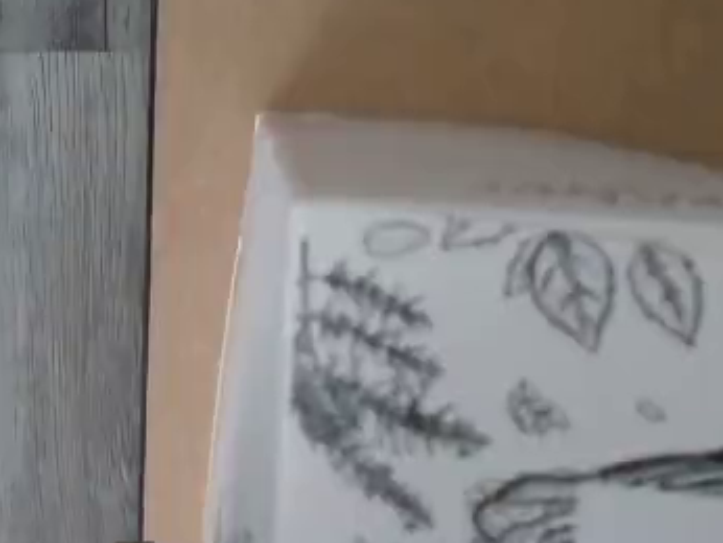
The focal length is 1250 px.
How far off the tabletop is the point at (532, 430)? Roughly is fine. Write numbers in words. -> eighteen centimetres
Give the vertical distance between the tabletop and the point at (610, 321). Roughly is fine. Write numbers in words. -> eighteen centimetres
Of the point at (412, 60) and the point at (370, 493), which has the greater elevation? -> the point at (370, 493)
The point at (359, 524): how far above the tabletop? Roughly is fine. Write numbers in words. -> eighteen centimetres
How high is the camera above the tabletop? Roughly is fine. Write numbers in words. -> twenty-nine centimetres
